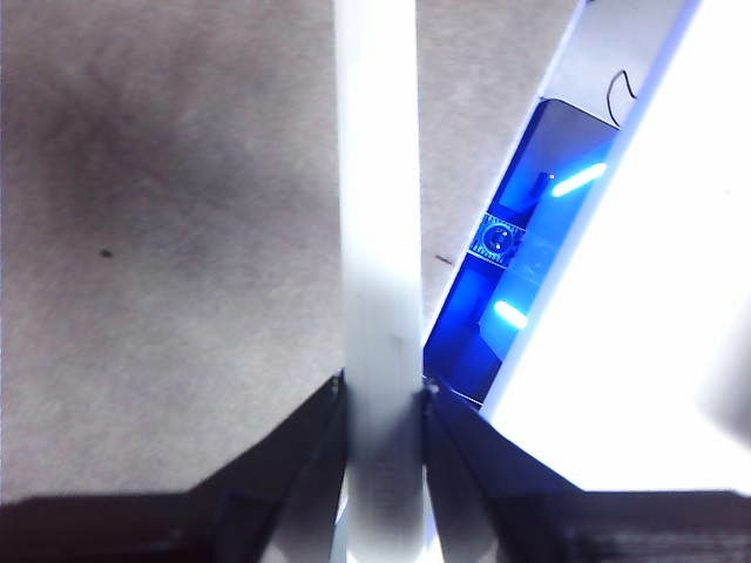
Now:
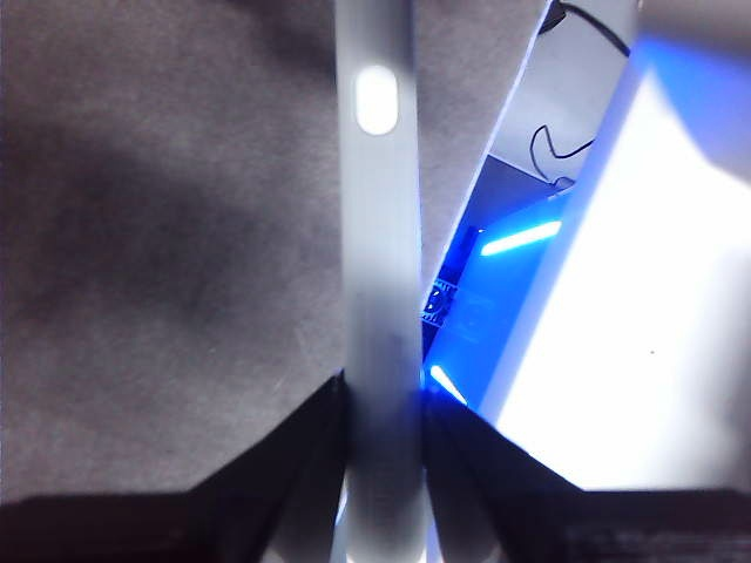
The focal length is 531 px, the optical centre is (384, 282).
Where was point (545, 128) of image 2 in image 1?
[623, 73]
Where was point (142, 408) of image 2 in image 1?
[278, 214]
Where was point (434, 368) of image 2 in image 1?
[499, 304]
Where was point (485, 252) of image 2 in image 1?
[552, 196]
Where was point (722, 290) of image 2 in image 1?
out of view
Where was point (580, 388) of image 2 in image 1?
[655, 223]
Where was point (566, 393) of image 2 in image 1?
[642, 227]
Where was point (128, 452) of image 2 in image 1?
[266, 249]
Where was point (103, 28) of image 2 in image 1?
out of view
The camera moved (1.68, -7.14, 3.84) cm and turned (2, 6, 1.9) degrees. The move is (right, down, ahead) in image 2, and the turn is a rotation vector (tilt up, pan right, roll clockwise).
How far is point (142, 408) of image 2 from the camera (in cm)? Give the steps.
Same point in image 1: (278, 214)
Lens distortion: small
Without the rotation = (278, 214) rotated by (-2, -6, -1.9) degrees = (217, 236)
Shift in y = 236 - 408 = -172 px
Pixels from centre = 236 - 282 = -46 px
Depth = (focal length * move down - pixels from centre * move ahead) / shift = (531 * (-7.14) - (-46) * 3.84) / (-172) = (-3791.34 - (-176.64)) / (-172) = -3614.7 / (-172) = 21.0 cm
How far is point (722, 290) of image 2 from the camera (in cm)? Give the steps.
Same point in image 1: out of view, so can't triangulate
Estimated depth: about 24.7 cm
